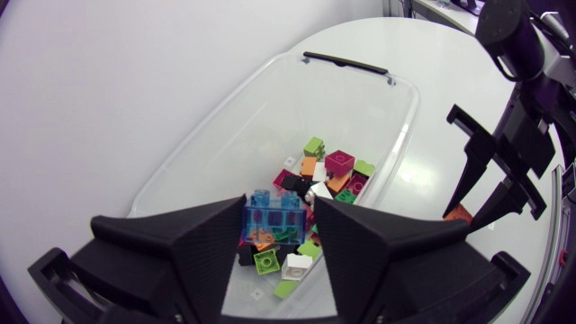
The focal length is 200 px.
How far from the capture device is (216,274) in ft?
0.20

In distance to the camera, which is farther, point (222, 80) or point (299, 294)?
point (222, 80)

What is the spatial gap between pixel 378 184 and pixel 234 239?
9.6 centimetres

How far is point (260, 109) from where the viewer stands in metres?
0.26

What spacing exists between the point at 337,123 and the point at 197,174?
0.20 meters

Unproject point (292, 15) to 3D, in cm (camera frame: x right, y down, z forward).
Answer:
(4.5, -44.0, 58.3)

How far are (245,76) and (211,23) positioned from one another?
0.19 m

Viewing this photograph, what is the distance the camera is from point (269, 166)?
31.0 centimetres

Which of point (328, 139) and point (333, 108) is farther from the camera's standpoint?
point (328, 139)

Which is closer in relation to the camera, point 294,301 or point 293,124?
point 294,301

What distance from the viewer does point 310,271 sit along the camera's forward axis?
10.5cm

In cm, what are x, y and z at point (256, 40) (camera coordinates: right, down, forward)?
(-6.5, -30.7, 53.3)

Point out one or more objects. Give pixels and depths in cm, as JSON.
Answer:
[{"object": "container", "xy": [226, 135], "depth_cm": 23.7}, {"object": "translucent blue brick", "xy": [272, 216], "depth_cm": 9.4}]

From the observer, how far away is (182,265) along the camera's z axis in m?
0.04

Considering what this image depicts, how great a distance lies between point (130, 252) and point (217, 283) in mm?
39

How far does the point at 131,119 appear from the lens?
366 mm

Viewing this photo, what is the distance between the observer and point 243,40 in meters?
0.50

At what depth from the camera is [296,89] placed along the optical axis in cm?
28.3
